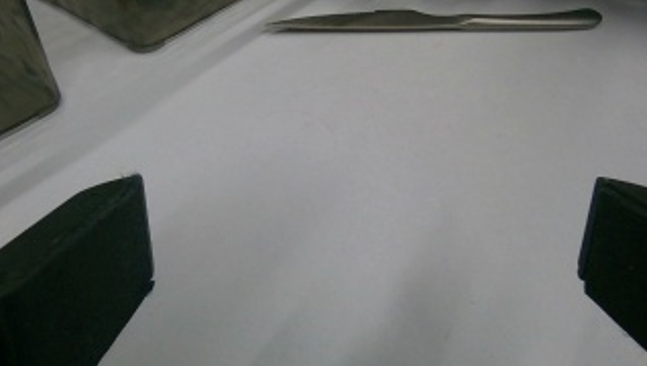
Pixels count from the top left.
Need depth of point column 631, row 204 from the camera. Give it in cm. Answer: 7.3 centimeters
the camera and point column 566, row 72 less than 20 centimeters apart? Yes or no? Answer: no
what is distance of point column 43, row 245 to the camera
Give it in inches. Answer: 2.5 inches
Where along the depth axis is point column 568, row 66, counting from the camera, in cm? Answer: 26.6 centimeters
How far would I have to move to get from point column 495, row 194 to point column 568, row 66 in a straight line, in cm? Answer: 12.8 centimeters
